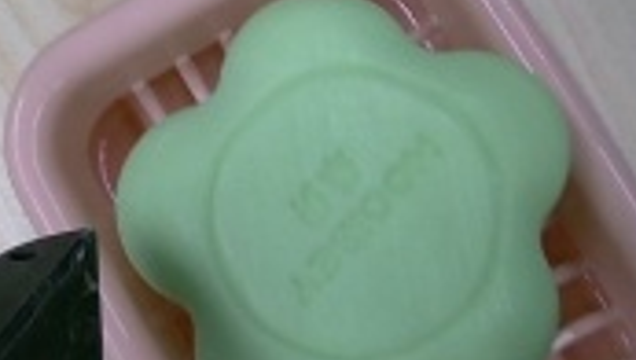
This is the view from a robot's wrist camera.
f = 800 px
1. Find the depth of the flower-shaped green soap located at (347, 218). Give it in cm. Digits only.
10.5
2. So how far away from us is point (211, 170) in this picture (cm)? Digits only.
10.7
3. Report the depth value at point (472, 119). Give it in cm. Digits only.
10.8
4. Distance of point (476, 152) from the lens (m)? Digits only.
0.107
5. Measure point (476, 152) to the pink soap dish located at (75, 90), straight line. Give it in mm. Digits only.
64
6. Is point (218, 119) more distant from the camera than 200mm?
No.
